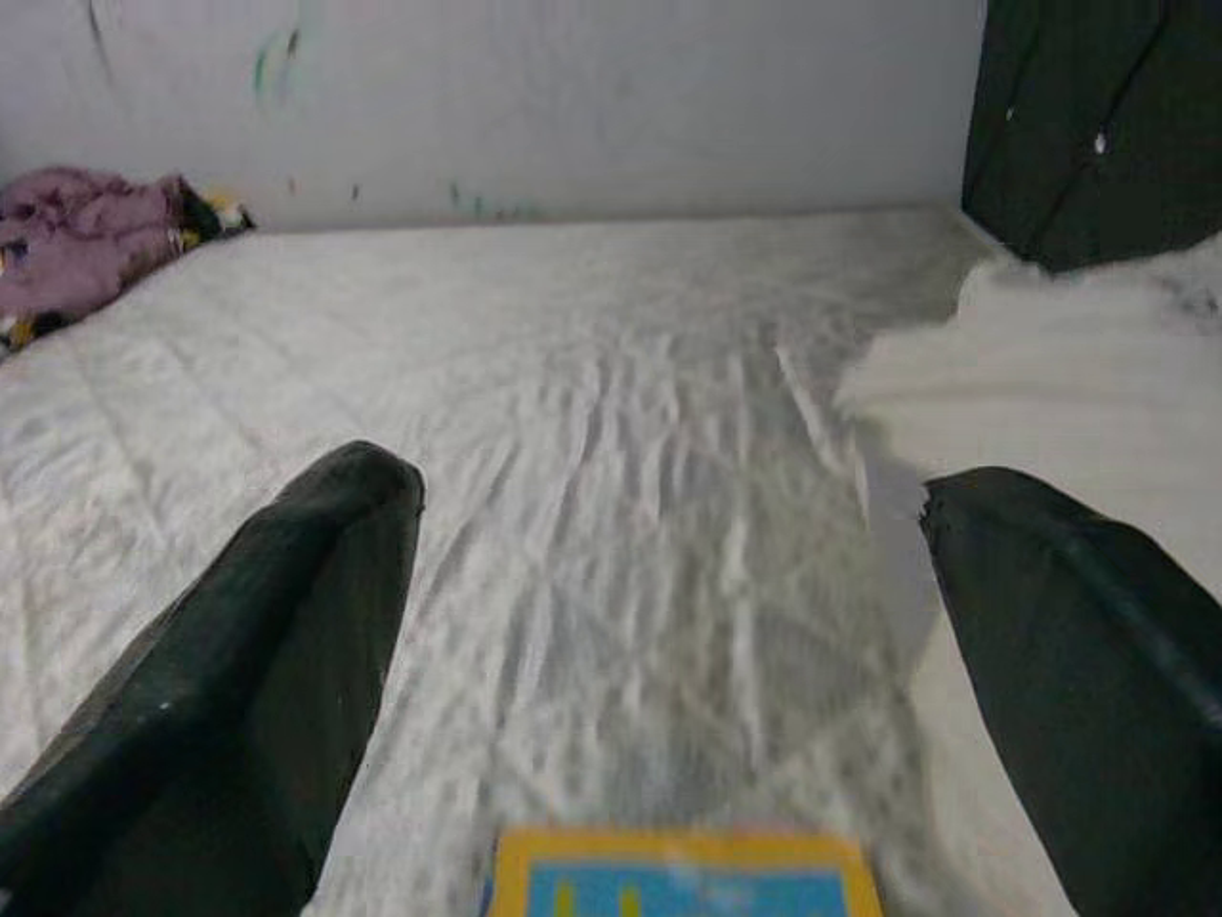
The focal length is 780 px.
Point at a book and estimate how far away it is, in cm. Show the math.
Pixel: (676, 875)
Endpoints: (493, 873), (871, 873)
Size in the image = 871 - 493 = 378 px
True size ≈ 16.4 cm
Depth = focal length * true size / size in the image = 780 * 16.4 / 378 = 33.8 cm
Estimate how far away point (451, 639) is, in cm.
47.0
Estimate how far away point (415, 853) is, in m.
0.350
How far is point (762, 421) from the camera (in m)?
0.682
